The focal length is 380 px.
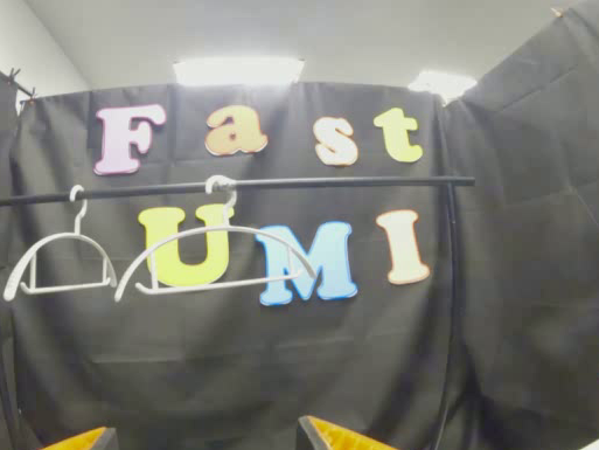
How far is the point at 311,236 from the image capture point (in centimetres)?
130.8

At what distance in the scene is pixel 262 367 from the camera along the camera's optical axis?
1.146 m

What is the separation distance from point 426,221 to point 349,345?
0.567m

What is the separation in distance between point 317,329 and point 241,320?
26.1cm

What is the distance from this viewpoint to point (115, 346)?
103.2 cm

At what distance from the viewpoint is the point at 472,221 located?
1288 mm

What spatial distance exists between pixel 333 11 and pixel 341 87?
4.176ft

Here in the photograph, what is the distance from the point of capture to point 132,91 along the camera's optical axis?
1.431 metres

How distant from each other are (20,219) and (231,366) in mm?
1005

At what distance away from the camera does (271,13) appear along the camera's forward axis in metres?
2.276

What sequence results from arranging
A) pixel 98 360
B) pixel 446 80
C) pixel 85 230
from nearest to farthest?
pixel 98 360 → pixel 85 230 → pixel 446 80

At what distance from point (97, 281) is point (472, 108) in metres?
1.702

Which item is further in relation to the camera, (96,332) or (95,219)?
(95,219)

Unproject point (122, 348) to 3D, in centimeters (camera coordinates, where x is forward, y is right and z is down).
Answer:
(103.6, -55.1, 45.7)

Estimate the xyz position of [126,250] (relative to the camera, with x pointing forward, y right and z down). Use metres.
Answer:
(1.195, -0.597, 0.101)

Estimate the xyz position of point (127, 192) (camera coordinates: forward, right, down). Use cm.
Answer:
(60.0, -29.7, -6.8)

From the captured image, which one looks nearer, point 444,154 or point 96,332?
point 96,332

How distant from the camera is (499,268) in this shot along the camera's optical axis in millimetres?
1231

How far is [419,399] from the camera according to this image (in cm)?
118.1

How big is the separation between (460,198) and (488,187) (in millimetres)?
150

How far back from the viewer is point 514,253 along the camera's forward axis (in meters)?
1.247

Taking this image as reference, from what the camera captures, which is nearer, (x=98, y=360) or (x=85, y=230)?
(x=98, y=360)

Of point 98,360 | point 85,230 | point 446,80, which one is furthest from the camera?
point 446,80
